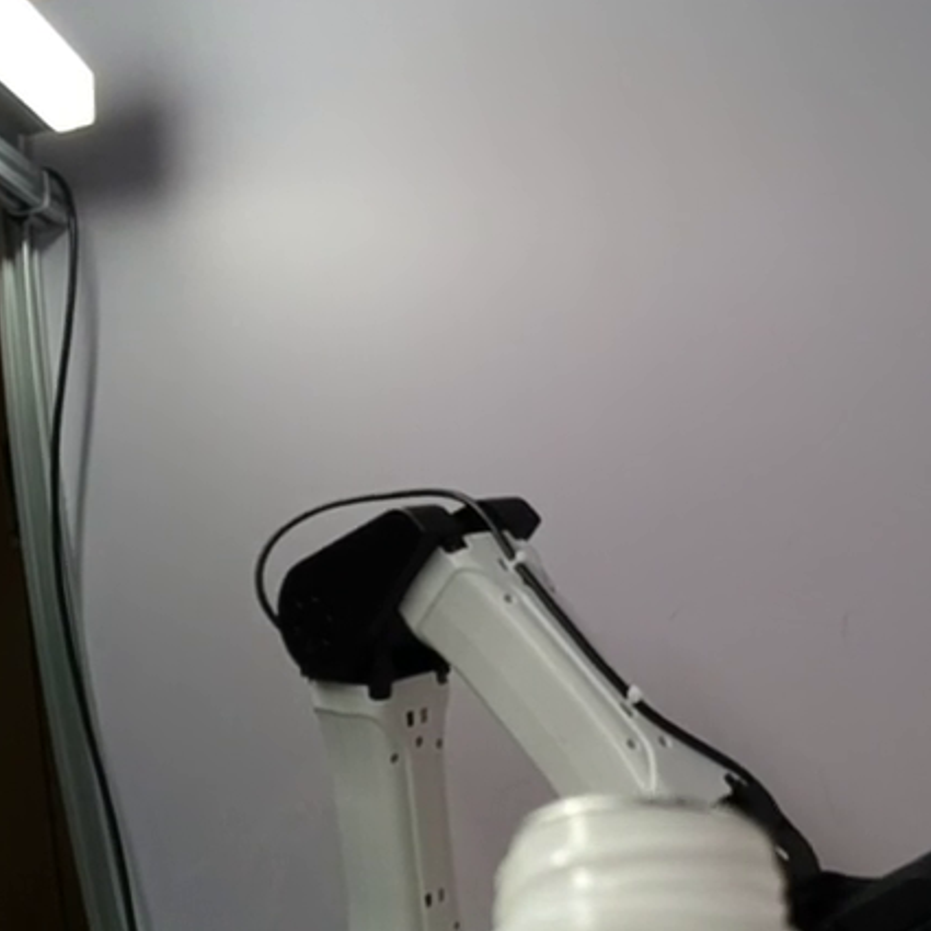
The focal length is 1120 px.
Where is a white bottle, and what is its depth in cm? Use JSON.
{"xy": [640, 907], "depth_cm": 8.7}
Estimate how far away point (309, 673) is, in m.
0.570
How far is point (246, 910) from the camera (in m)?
0.823
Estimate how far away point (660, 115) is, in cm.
88.7
